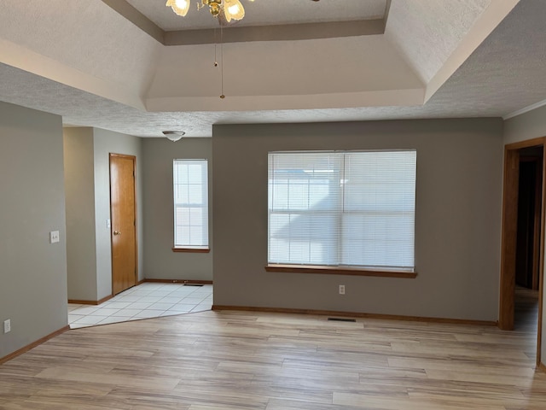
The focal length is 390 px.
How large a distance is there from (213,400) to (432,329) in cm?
261

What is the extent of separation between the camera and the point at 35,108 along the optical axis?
3.73 meters

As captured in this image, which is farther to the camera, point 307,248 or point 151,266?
point 151,266

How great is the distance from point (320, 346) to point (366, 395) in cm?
91

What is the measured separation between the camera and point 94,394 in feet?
9.78

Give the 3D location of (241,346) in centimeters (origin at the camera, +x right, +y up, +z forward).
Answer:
(-31, -139, 384)

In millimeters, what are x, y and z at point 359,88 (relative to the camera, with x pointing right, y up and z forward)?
(794, 1068, 3584)

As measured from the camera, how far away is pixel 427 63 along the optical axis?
3039mm

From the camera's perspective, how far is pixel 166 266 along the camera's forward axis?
6.50 m

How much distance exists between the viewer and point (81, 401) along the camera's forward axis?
288cm

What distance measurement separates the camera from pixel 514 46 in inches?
78.7

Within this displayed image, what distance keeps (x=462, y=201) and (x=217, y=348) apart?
3079 mm

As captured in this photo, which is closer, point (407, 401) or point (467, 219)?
point (407, 401)

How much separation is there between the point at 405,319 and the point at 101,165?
4384 millimetres

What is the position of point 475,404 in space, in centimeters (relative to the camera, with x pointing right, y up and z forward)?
(146, -144, 282)

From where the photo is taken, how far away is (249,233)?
484cm

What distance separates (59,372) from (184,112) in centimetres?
260

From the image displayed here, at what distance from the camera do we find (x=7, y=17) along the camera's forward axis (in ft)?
7.45

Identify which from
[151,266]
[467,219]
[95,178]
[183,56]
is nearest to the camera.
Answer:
[183,56]

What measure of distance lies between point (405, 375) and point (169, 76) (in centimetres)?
341

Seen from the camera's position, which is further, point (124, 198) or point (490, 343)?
point (124, 198)

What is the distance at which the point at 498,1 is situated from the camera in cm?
172

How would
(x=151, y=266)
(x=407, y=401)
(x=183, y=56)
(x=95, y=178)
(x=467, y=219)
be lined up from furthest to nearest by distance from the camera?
1. (x=151, y=266)
2. (x=95, y=178)
3. (x=467, y=219)
4. (x=183, y=56)
5. (x=407, y=401)
